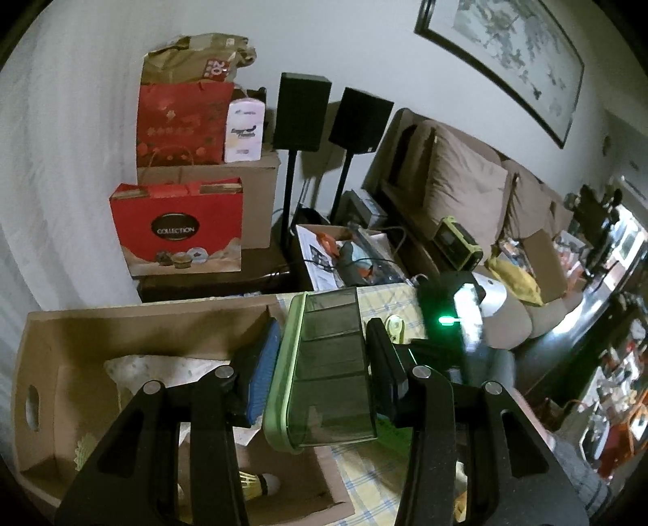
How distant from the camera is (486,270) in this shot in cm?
95.3

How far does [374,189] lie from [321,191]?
244 mm

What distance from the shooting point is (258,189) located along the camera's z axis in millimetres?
602

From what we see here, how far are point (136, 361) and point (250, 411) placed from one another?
10.50 inches

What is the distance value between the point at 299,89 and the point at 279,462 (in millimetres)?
745

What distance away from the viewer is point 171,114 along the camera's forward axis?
40.8 cm

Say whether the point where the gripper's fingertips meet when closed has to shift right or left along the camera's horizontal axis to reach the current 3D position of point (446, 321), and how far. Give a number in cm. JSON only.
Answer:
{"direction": "right", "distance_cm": 8.0}

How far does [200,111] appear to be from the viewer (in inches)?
17.20

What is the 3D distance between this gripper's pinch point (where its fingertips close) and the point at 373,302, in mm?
314

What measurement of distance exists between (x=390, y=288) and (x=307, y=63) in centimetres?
82.5

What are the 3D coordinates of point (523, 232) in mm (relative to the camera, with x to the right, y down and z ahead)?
(1175, -164, 1103)

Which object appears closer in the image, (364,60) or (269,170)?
(269,170)

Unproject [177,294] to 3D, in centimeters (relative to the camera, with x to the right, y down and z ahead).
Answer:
(-38.0, 8.8, 57.6)

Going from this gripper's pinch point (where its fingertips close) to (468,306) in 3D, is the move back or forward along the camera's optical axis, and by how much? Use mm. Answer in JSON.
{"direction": "forward", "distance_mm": 27}

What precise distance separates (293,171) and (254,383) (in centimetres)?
79.9

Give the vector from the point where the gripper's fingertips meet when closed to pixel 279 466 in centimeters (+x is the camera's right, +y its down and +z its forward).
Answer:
(-4.5, 18.5, 6.7)

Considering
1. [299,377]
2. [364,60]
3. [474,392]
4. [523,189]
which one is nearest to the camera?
[474,392]

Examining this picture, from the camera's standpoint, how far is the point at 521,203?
105.5 centimetres

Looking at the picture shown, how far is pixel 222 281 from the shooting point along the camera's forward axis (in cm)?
61.8

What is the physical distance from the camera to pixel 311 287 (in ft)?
1.99

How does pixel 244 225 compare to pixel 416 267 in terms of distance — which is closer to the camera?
pixel 244 225

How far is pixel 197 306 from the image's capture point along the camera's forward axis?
9.24 inches

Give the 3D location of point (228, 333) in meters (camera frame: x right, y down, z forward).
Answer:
(-0.106, 0.083, 0.263)

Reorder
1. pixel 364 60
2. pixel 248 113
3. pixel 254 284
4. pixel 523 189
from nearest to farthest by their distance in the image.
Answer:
1. pixel 248 113
2. pixel 254 284
3. pixel 364 60
4. pixel 523 189

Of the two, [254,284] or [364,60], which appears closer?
[254,284]

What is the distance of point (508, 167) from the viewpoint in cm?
101.8

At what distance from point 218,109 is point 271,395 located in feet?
1.90
